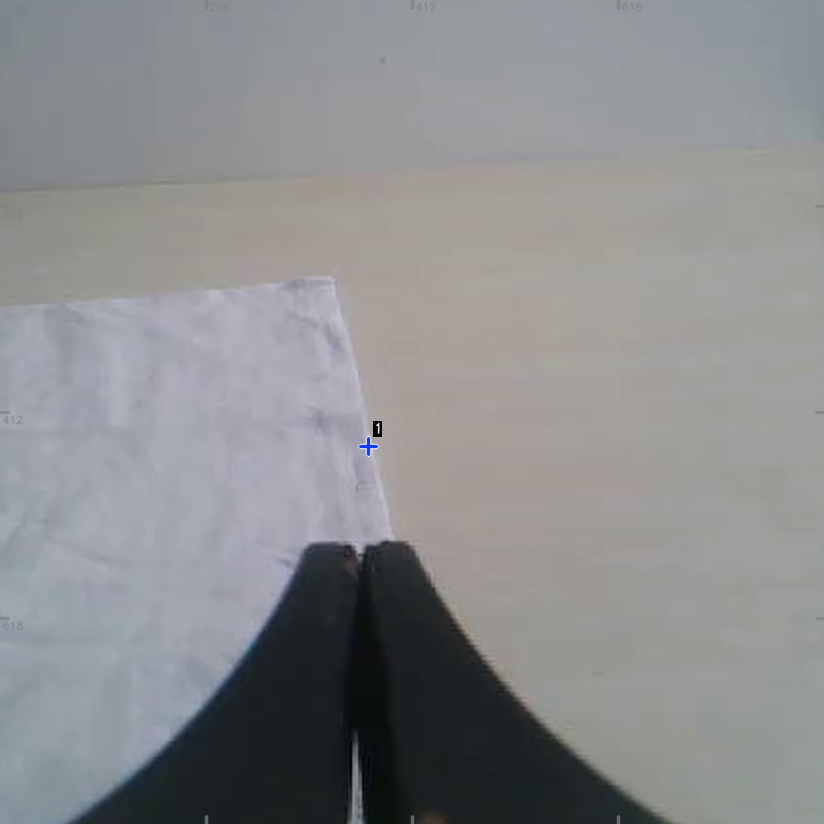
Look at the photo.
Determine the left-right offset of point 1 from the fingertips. About 1.0cm right, I think.
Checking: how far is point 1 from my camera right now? Approximately 42.2cm.
